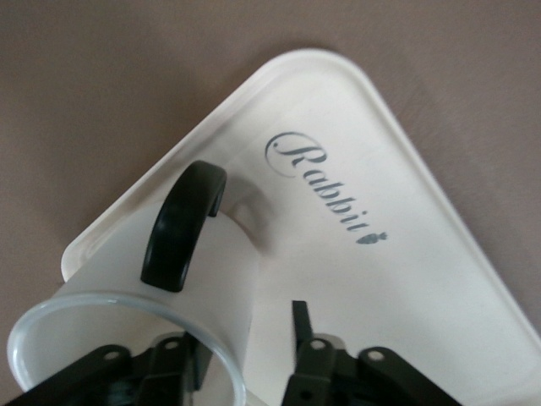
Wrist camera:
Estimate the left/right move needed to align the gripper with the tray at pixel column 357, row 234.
Best guess: 0.060 m right.
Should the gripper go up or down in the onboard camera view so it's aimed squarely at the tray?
Move the hand up.
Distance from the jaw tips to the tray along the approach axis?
Approx. 0.031 m.
